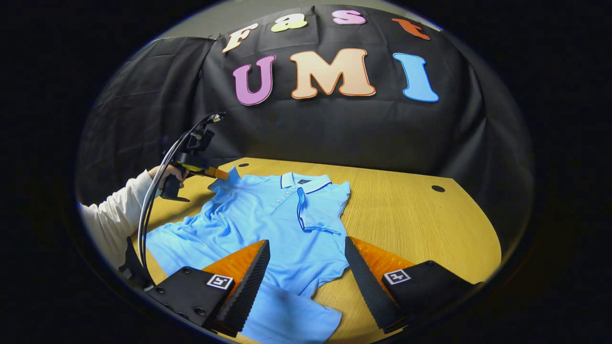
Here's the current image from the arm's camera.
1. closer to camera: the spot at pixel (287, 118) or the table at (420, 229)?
The table at (420, 229)
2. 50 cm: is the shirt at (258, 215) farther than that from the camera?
No
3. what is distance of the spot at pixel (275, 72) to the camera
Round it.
57 cm
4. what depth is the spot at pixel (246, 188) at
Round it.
45 cm
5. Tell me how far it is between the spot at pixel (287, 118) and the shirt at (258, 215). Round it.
53 cm
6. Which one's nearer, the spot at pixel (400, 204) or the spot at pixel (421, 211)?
The spot at pixel (421, 211)
